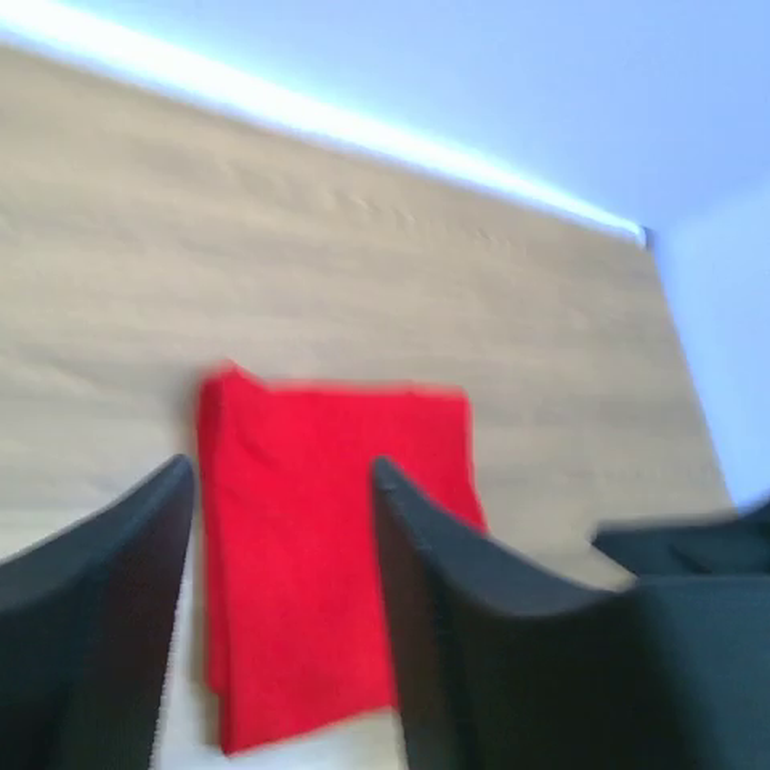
How far from the camera would you say the red cloth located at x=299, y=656 is? ~14.8 inches
Is the red cloth left or right of the gripper, and by how much? right 0.1 inches
